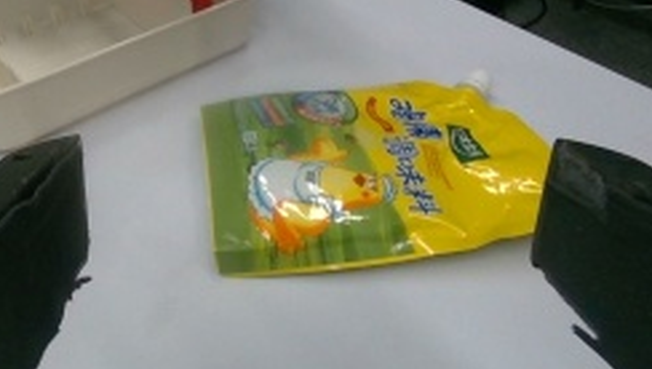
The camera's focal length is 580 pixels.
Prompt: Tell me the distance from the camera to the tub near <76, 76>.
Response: 33.3 centimeters.

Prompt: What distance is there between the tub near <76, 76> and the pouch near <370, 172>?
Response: 18.5 centimeters.

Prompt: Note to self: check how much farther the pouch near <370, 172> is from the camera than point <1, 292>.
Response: 25.8 centimeters.

